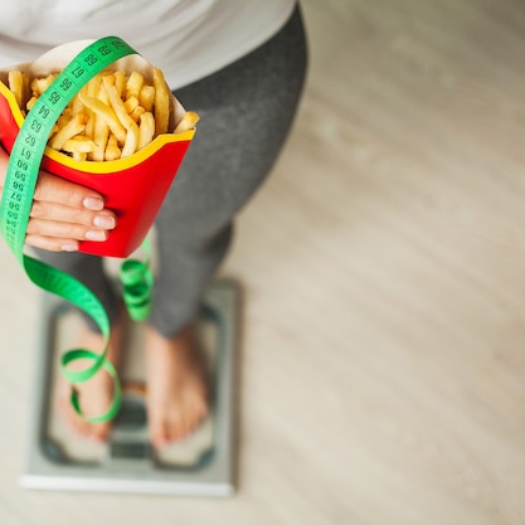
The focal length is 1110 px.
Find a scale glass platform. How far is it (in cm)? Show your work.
Pixel: (131, 422)
Edge pixels: (25, 460), (234, 379)
Apparent size = √((234 - 25)² + (460 - 379)²) = 224 px
Physical size ≈ 28.3 cm
Distance from the camera = focal length × physical size / apparent size = 1110 × 28.3 / 224 = 140.2 cm
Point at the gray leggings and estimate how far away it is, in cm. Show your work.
Pixel: (213, 176)
Edge pixels: (92, 325), (299, 10)
Apparent size = √((299 - 92)² + (325 - 10)²) = 377 px
Physical size ≈ 34.5 cm
Distance from the camera = focal length × physical size / apparent size = 1110 × 34.5 / 377 = 101.6 cm
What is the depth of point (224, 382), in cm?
142.5
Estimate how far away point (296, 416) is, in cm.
141.8
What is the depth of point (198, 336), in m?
1.471
